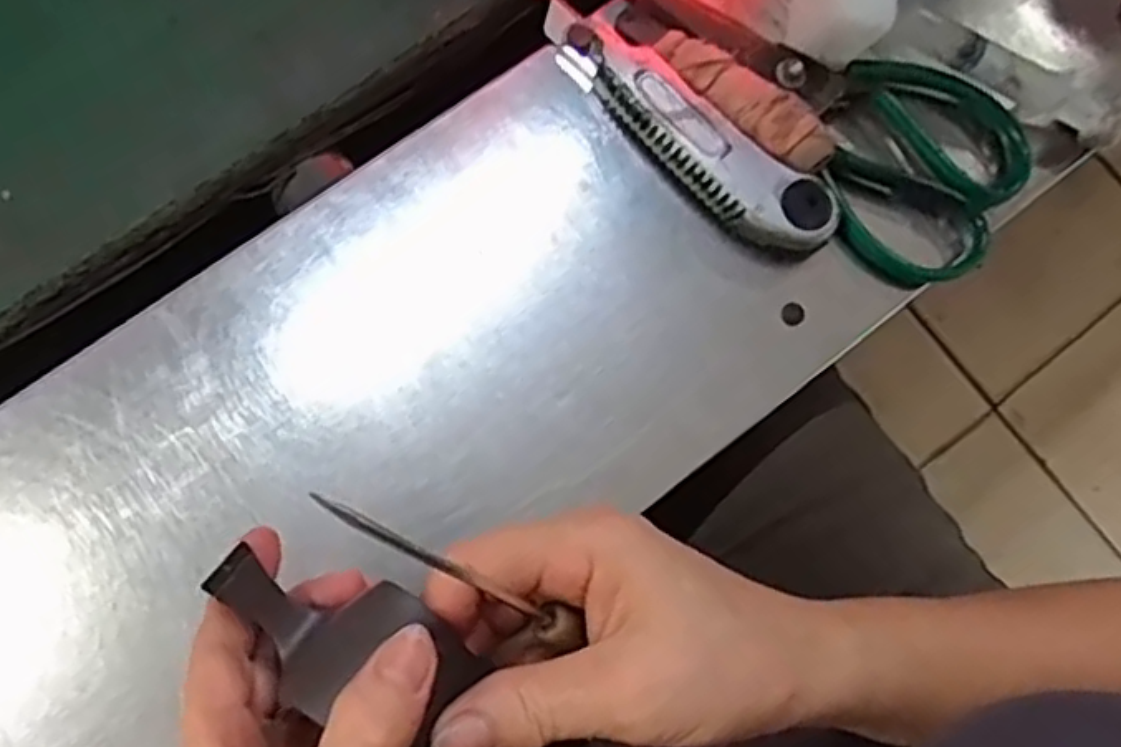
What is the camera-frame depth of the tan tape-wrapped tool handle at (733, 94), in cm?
41.9
